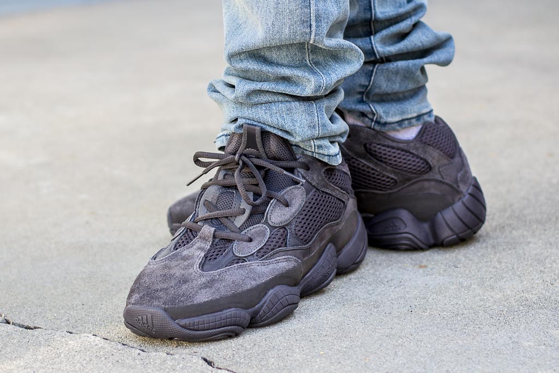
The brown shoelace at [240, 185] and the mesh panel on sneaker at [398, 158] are 21.3cm apart.
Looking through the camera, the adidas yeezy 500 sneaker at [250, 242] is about 101.1cm away.
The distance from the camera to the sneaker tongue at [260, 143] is 103.9cm.
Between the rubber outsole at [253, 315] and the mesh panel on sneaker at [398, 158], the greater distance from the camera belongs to the mesh panel on sneaker.
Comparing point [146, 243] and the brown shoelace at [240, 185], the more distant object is point [146, 243].
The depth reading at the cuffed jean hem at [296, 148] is 105.7cm.
